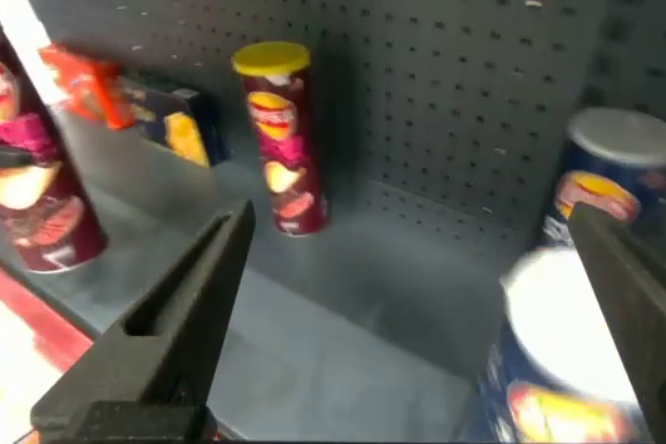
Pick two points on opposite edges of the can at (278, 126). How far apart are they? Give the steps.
True size: about 20.5 cm
Edge pixels: (269, 42), (291, 235)
Size in the image = sqrt((291 - 269)^2 + (235 - 42)^2) = 194 px
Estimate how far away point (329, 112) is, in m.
0.456
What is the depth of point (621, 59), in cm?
29.9
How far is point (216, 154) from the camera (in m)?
0.591
